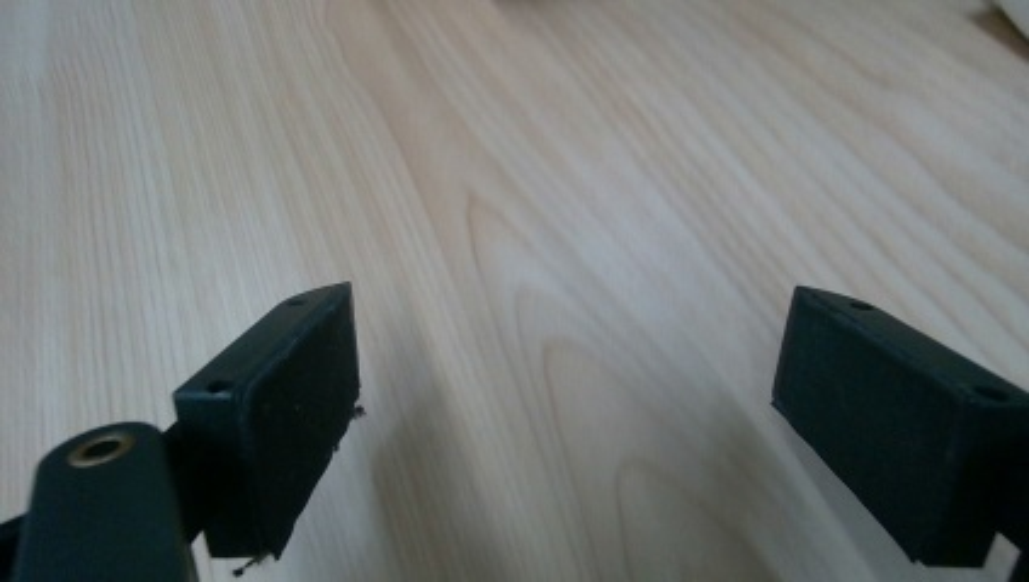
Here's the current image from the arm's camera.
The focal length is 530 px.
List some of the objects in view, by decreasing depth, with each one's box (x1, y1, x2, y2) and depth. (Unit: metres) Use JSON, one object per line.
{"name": "dark object", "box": [774, 289, 1029, 567], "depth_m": 0.076}
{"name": "dark object", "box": [0, 284, 359, 580], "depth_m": 0.074}

